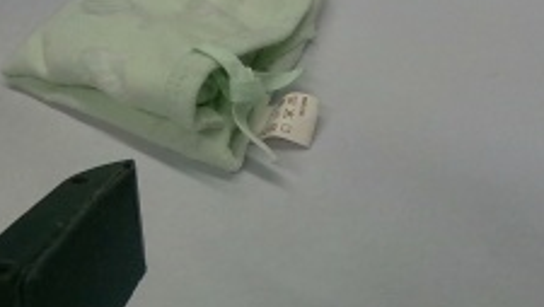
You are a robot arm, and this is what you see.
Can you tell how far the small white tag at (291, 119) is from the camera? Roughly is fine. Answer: 7 in
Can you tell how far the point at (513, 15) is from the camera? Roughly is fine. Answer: 9 in
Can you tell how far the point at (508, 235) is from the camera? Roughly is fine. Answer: 6 in
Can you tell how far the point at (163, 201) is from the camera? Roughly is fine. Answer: 7 in
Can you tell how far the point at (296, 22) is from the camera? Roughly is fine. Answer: 9 in
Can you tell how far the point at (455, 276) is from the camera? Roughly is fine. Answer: 6 in
